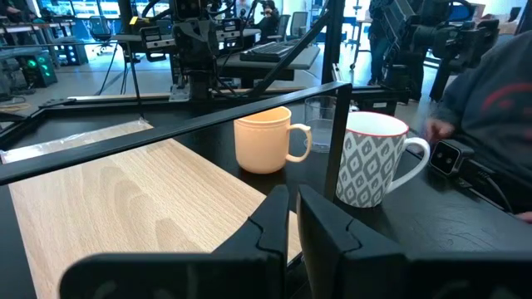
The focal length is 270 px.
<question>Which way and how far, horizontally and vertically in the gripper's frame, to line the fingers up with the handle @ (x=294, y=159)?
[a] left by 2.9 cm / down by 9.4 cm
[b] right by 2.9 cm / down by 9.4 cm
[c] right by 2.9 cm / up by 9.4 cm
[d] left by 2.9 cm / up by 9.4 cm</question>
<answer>[b] right by 2.9 cm / down by 9.4 cm</answer>
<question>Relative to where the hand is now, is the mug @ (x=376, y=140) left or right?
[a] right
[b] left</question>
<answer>[a] right</answer>
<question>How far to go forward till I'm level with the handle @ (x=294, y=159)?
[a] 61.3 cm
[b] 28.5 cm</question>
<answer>[b] 28.5 cm</answer>
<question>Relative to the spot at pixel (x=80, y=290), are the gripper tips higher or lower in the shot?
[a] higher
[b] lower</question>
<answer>[a] higher</answer>
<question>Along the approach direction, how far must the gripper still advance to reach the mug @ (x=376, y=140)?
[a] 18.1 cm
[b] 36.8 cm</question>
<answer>[a] 18.1 cm</answer>
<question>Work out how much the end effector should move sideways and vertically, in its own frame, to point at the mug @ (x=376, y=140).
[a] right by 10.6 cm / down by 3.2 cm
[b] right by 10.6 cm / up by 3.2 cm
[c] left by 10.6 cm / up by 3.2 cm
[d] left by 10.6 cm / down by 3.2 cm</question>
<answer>[a] right by 10.6 cm / down by 3.2 cm</answer>
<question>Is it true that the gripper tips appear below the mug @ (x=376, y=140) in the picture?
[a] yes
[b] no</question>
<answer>[a] yes</answer>
